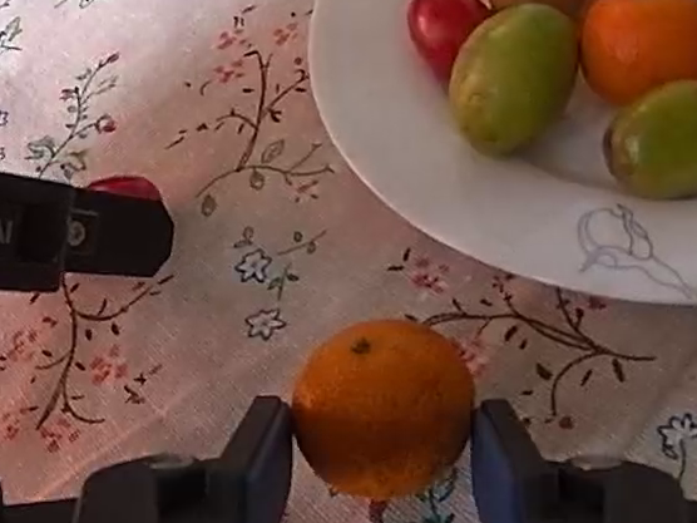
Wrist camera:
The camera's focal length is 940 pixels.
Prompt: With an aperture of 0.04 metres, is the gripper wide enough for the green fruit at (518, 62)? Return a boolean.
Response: true

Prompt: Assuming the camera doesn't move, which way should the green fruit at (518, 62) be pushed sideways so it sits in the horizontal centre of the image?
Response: left

